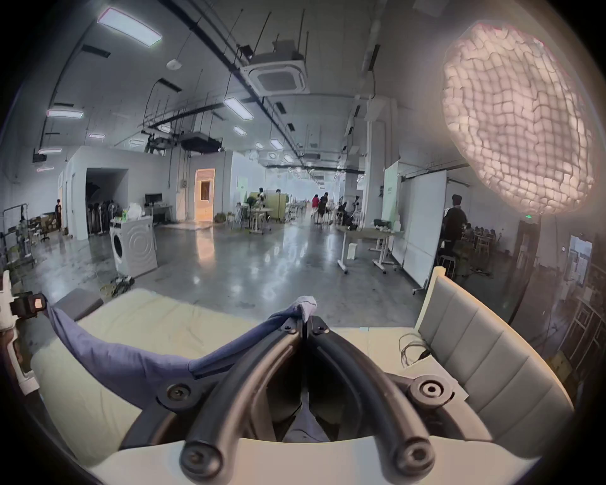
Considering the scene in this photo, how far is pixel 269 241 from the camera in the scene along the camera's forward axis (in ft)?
15.144

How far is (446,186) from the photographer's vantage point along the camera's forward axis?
182.1 centimetres

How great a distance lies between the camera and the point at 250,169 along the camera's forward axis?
687.9 cm

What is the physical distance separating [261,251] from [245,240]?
3.439 feet

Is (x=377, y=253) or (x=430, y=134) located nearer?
(x=377, y=253)

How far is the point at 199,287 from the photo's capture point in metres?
2.054

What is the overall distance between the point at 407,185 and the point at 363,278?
2167 millimetres

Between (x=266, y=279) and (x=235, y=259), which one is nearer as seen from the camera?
(x=266, y=279)

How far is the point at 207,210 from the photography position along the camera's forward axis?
6702 millimetres

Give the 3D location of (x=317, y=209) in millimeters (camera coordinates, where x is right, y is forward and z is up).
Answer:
(550, 6780, 1270)

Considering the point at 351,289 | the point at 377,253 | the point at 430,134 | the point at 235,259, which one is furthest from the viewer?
the point at 430,134

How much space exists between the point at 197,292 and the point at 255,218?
420.6 cm

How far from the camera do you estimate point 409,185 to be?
10.263 feet

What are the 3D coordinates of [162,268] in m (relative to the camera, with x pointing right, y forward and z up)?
(-2.328, 2.380, -0.422)

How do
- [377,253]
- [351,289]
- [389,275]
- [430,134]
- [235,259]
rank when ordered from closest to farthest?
[351,289]
[389,275]
[235,259]
[377,253]
[430,134]

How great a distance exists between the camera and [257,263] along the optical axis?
311.6 centimetres

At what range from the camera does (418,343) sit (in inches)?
28.73

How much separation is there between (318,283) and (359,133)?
19.962 ft

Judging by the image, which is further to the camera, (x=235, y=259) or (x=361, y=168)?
(x=361, y=168)

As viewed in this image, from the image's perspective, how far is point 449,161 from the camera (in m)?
5.185

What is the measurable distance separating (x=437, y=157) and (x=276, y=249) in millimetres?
6863

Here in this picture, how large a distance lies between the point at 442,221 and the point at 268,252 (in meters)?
3.194

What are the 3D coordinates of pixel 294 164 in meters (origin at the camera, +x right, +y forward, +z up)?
(-0.363, 6.874, 3.159)
